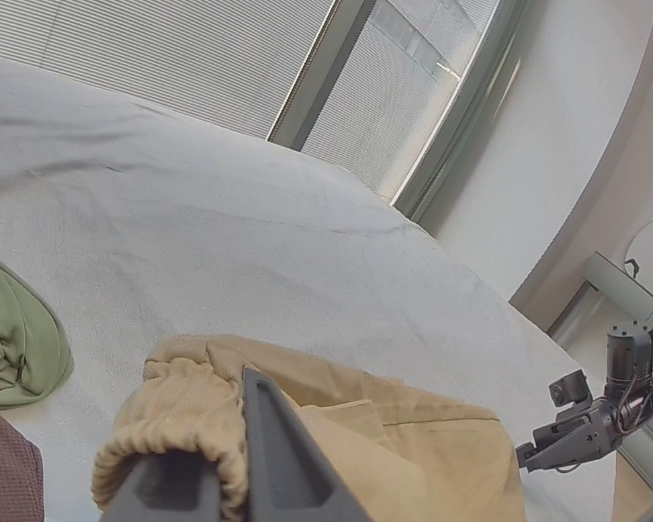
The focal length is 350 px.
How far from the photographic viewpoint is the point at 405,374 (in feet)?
1.539

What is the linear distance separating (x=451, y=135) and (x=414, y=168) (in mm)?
292

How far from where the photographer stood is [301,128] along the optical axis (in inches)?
56.76

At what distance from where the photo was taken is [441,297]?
2.683 ft

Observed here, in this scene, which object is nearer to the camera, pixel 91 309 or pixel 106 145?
pixel 91 309

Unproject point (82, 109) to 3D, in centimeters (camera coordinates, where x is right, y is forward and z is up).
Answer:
(-52.2, 58.1, 32.3)

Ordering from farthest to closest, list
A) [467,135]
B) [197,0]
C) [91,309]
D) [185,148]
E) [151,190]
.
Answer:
[467,135] > [197,0] > [185,148] > [151,190] > [91,309]

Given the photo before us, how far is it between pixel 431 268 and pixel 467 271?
0.329 meters

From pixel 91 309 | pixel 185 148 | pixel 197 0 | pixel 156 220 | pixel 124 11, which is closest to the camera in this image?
pixel 91 309

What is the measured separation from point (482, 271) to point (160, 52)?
2.022 metres

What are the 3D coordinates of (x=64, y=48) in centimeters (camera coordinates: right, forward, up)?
(-79.7, 74.5, 65.8)

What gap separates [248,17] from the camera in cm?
109.4

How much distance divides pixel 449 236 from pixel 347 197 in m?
1.242

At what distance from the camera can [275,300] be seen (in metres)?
0.439

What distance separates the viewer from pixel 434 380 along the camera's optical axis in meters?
0.496

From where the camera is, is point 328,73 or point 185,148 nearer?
point 185,148

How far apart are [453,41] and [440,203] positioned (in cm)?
96.8

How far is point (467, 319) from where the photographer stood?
0.791m

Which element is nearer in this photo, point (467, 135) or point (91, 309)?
point (91, 309)

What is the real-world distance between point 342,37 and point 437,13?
721 millimetres

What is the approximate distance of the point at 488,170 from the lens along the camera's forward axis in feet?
6.736

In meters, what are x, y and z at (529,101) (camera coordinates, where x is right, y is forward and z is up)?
(1.255, 1.878, 0.869)

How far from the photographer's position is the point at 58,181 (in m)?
0.343
